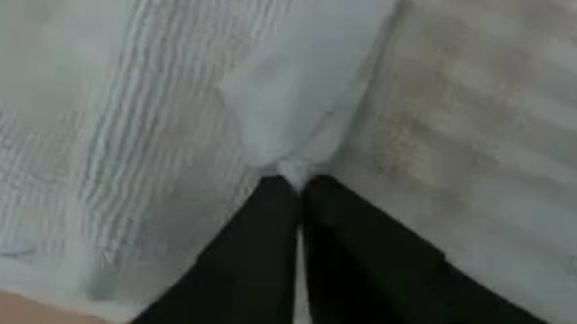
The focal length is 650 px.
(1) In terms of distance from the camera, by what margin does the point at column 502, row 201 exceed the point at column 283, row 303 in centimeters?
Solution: Approximately 4.1 cm.
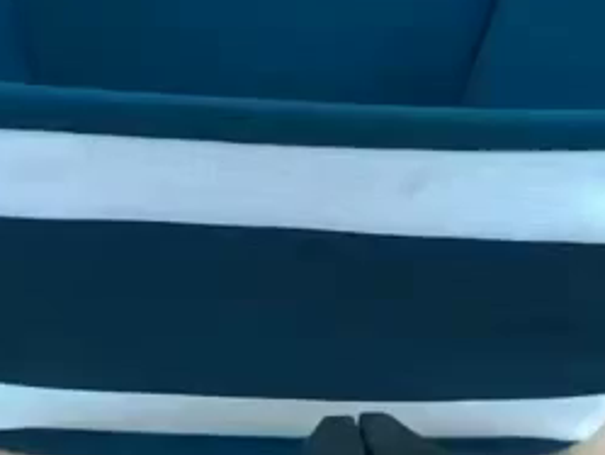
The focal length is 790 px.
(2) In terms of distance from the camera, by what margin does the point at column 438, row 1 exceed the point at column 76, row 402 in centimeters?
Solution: Approximately 19.2 cm.
